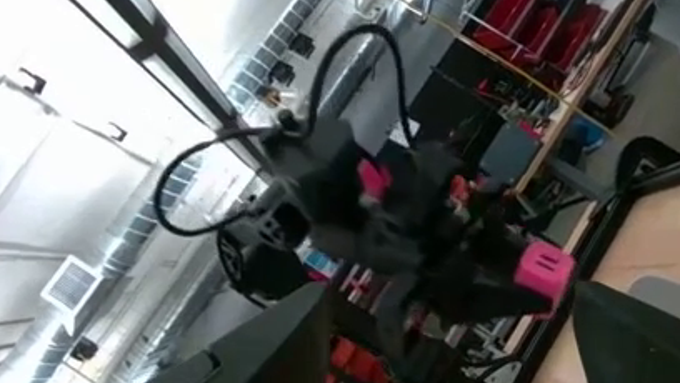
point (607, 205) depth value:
74.3 centimetres
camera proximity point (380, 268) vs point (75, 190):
point (380, 268)
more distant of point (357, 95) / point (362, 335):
point (357, 95)
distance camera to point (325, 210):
41.2 centimetres
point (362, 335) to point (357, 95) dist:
404.2 centimetres
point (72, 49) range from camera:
321.7 centimetres
